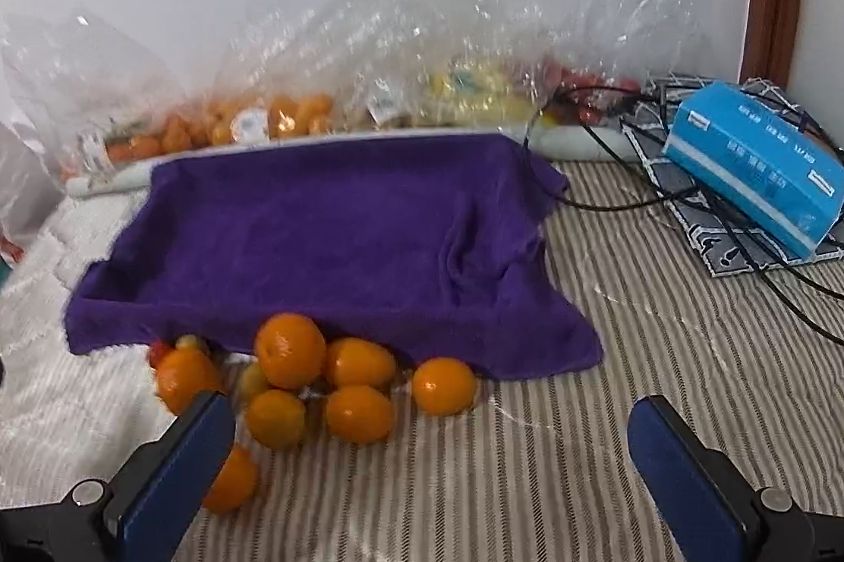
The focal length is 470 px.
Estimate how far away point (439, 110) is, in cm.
41.9
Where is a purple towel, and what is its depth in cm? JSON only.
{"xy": [410, 244], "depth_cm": 34.8}
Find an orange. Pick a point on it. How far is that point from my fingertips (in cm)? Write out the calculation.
Where the fingertips would meet: at (434, 391), depth ≈ 12.9 cm
Orange: at (288, 347), depth ≈ 23.7 cm
Forward = object depth − fingertip depth = 23.7 − 12.9 = 10.8 cm
Right of the fingertips ≈ -7.6 cm
Down from the fingertips ≈ 0.9 cm
Straight-line distance = √(forward² + right² + down²) = √(10.8² + (-7.6)² + 0.9²) = 13.2 cm
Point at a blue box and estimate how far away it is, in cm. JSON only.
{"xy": [726, 138], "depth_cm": 29.6}
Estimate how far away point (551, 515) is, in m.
0.202
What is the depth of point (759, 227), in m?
0.312
